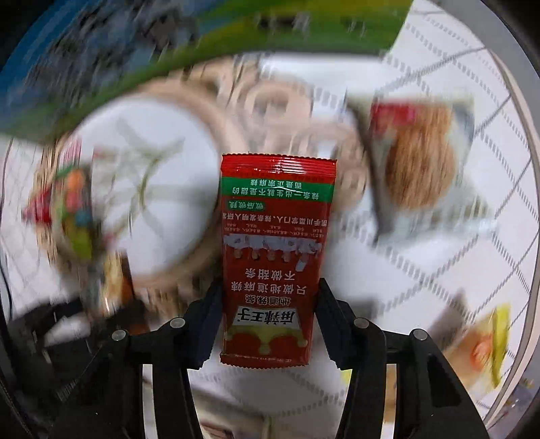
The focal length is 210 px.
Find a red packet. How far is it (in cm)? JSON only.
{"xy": [276, 200], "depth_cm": 8.9}
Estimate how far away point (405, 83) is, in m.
0.085
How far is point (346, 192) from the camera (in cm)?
10.1
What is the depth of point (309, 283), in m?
0.098
